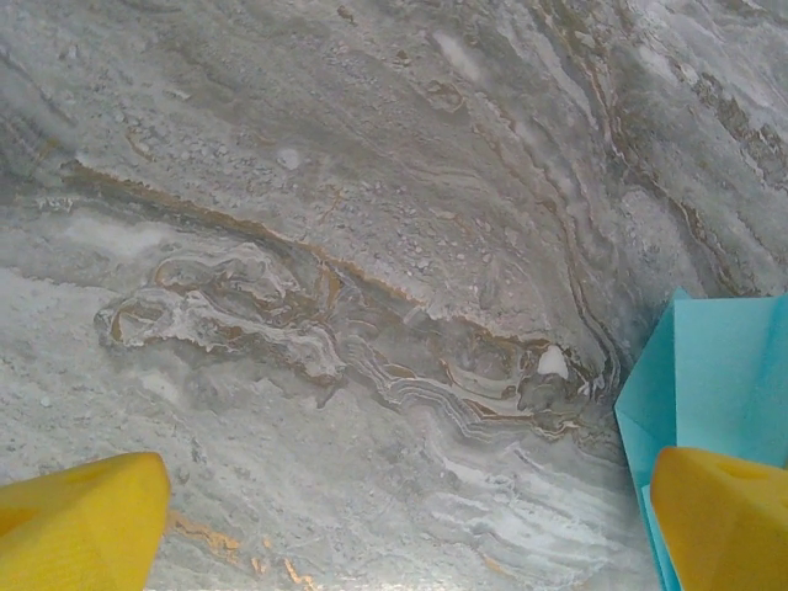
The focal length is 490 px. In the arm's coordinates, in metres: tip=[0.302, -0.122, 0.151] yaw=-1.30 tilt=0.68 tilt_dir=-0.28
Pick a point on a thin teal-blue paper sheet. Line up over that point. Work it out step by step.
Thin teal-blue paper sheet: at (707, 384)
Spot straight below the gripper: (287, 407)
Gap right in the image ≈ 0.212 m
Gap up in the image ≈ 0.008 m
Image right, in the arm's axes = (cos(yaw), sin(yaw)) = (cos(-1.30), sin(-1.30)) = (0.267, -0.964)
Image up, in the arm's axes = (-sin(yaw), cos(yaw)) = (0.964, 0.267)
Move = gap right × image right + gap up × image up = 0.212 × (0.267, -0.964) + 0.008 × (0.964, 0.267) = (0.064, -0.202) m
New position = tip + move = (0.302, -0.122) + (0.064, -0.202) = (0.366, -0.324) m
Distance to move = √(0.064² + (-0.202)²) = 0.212 m
Lined up to begin with (within 0.02 m)? 0.212 ≥ 0.02, so no
